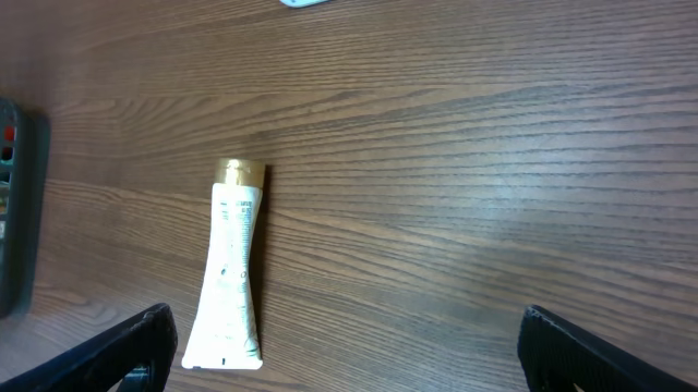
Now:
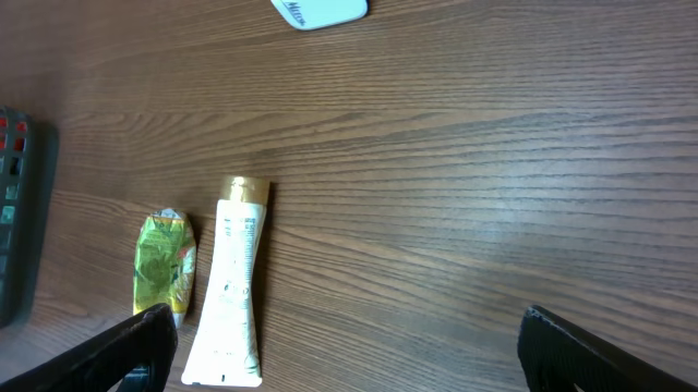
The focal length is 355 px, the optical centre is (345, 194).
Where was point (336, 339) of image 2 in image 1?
[335, 320]
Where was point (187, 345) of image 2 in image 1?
[186, 330]
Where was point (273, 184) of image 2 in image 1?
[268, 167]
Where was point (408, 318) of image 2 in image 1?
[407, 297]
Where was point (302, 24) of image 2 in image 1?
[293, 1]
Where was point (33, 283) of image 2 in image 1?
[31, 273]
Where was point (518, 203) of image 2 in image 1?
[517, 178]
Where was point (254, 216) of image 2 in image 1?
[250, 199]
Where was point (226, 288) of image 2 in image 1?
[223, 272]
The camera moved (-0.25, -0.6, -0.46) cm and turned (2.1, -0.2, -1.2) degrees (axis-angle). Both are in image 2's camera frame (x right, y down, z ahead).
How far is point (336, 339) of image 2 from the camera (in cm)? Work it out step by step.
Match in image 1: (335, 320)
Lens distortion: small
With the camera's turn undone = (335, 320) rotated by (-2.1, 0.2, 1.2) degrees = (333, 335)
Parallax in y = 335 − 339 = -4 px, too small to triangulate
Estimated depth ≈ 32.8 cm
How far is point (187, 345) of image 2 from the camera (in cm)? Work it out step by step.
Match in image 1: (186, 330)
Lens distortion: small
With the camera's turn undone = (186, 330) rotated by (-2.1, 0.2, 1.2) degrees = (182, 341)
Parallax in x = 182 − 187 = -5 px, too small to triangulate
Estimated depth ≈ 40.8 cm
